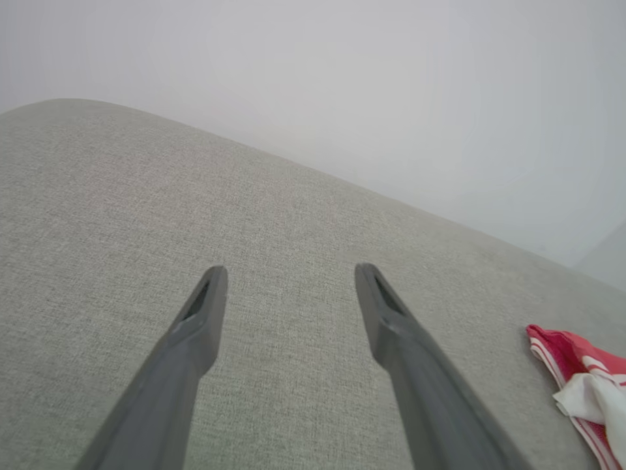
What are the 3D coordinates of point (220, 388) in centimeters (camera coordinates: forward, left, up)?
(16.4, 4.8, -7.9)

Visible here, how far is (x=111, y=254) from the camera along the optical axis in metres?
0.198

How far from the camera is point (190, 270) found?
8.24 inches

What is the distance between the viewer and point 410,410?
0.219ft

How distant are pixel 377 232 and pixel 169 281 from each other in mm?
204

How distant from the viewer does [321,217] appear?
312mm

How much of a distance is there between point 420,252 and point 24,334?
0.307 metres

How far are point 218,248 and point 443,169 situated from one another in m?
0.508

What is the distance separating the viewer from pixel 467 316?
0.896 feet

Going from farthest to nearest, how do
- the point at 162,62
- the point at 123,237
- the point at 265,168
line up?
the point at 162,62 → the point at 265,168 → the point at 123,237

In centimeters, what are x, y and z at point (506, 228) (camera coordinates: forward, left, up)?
(70.0, -41.1, 1.4)

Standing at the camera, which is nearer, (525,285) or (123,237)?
(123,237)

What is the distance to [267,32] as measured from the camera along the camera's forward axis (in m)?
0.459

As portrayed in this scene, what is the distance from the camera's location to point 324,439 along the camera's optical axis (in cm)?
16.6

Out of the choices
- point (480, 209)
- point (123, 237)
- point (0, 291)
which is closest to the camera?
point (0, 291)

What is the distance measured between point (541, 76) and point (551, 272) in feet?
1.076

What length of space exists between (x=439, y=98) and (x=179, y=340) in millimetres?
572

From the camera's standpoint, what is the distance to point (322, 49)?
1.561 feet

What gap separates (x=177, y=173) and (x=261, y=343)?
18.7 centimetres

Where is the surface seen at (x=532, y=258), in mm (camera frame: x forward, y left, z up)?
(413, -274, -29)

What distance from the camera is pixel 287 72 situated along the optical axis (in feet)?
1.620

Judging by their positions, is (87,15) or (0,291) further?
(87,15)

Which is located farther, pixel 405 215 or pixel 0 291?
pixel 405 215
